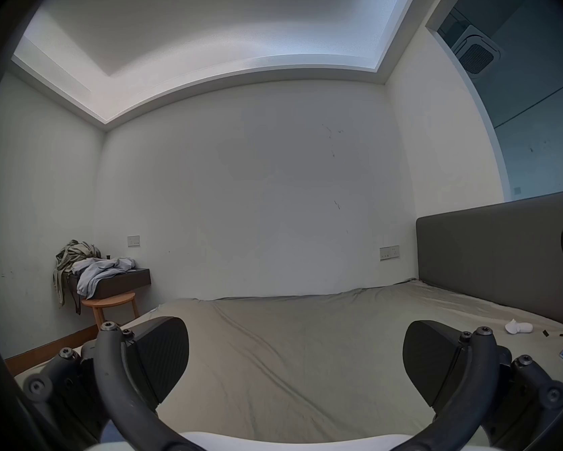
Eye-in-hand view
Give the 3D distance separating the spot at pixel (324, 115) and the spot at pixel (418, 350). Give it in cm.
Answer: 168 cm
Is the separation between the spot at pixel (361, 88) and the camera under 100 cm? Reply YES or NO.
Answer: NO.
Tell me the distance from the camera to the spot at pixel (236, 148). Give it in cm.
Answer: That's 143 cm.
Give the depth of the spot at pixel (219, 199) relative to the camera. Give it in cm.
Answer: About 141 cm.
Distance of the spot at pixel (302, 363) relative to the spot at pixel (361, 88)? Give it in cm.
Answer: Close to 208 cm.
